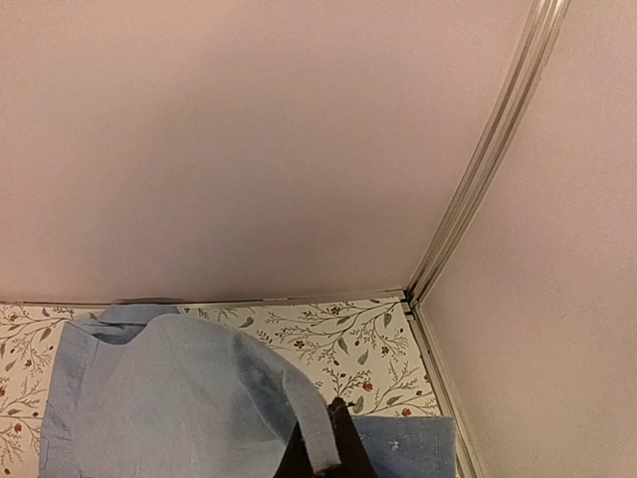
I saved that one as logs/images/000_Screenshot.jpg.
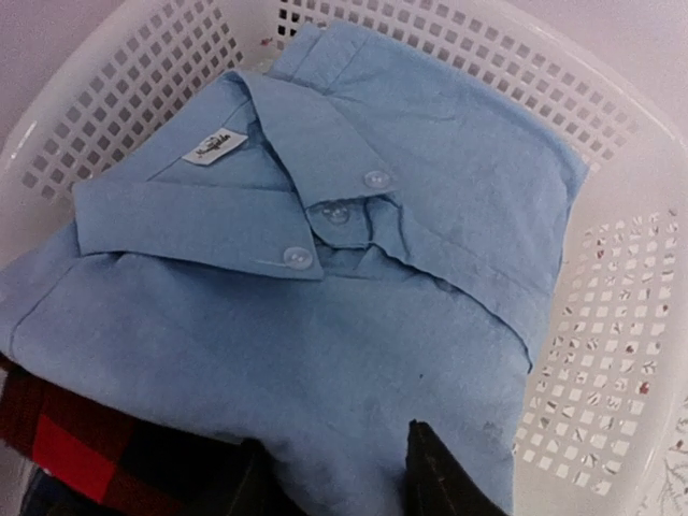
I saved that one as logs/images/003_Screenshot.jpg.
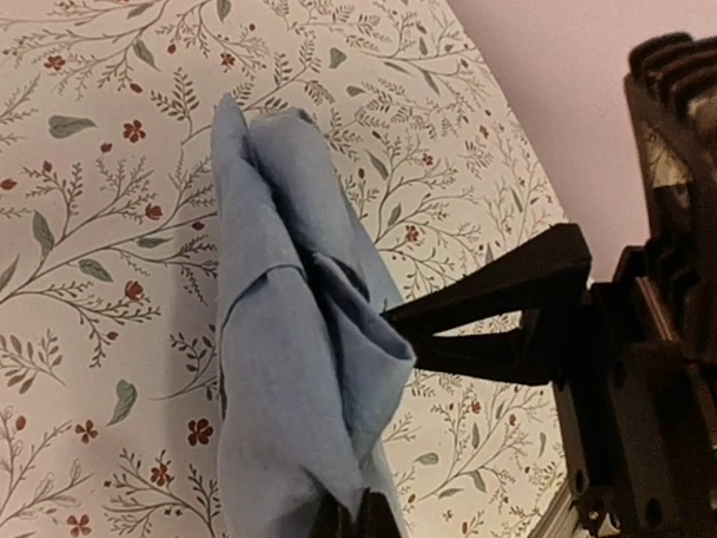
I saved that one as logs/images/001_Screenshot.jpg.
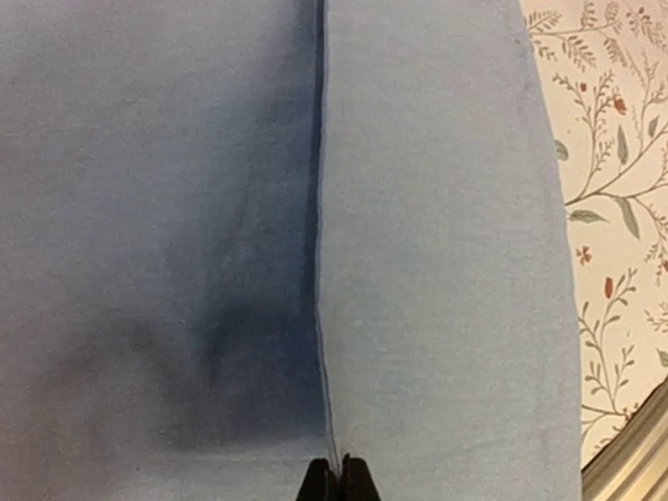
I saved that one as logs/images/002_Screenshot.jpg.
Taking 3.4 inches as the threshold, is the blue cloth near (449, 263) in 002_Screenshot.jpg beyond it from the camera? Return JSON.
{"value": true}
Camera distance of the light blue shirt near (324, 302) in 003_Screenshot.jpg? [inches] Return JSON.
{"value_in": 5.5}
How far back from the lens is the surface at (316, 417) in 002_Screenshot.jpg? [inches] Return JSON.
{"value_in": 6.4}
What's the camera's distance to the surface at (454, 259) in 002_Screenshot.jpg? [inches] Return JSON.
{"value_in": 7.3}
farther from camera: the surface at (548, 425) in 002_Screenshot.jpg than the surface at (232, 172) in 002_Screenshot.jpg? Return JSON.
{"value": true}
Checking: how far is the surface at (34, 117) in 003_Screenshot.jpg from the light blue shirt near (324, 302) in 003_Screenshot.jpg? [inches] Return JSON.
{"value_in": 6.7}
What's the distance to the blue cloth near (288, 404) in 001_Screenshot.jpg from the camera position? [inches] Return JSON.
{"value_in": 4.1}
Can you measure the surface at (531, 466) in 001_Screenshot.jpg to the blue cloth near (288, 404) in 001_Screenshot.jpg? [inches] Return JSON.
{"value_in": 16.2}
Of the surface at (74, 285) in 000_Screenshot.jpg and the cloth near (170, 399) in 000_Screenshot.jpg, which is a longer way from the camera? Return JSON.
{"value": "surface at (74, 285) in 000_Screenshot.jpg"}
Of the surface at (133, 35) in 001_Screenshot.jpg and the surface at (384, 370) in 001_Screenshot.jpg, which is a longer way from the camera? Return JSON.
{"value": "surface at (133, 35) in 001_Screenshot.jpg"}
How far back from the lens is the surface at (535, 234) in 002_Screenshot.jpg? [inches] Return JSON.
{"value_in": 8.0}
